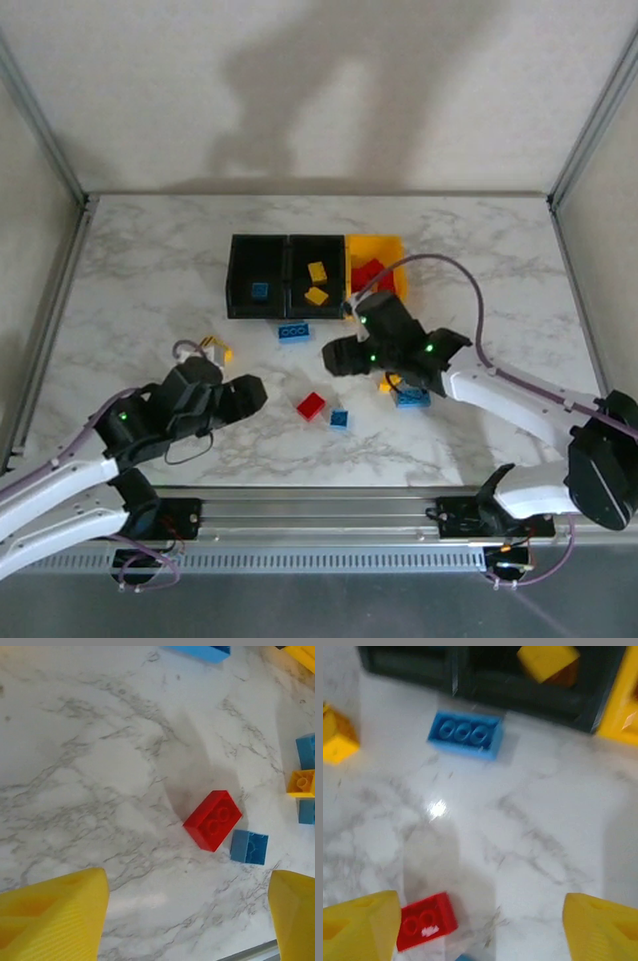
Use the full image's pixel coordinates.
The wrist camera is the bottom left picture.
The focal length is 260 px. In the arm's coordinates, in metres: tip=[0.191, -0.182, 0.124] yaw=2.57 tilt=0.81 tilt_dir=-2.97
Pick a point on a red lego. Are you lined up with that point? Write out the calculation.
Red lego: at (213, 819)
Where the gripper would land, going straight down: (93, 841)
Offset right in the picture ~ 0.097 m
Offset up in the picture ~ 0.014 m
Picture right, in the arm's axes = (cos(yaw), sin(yaw)) = (cos(2.57), sin(2.57)) = (-0.841, 0.541)
Picture up, in the arm's axes = (-sin(yaw), cos(yaw)) = (-0.541, -0.841)
Move = offset right * picture right + offset up * picture up = 0.097 * (-0.841, 0.541) + 0.014 * (-0.541, -0.841) = (-0.089, 0.041) m
Target = tip + move = (0.191, -0.182) + (-0.089, 0.041) = (0.102, -0.141) m
Length of the move = sqrt((-0.089)**2 + 0.041**2) = 0.098 m
Lined up (within 0.02 m)? 0.098 >= 0.02, so no
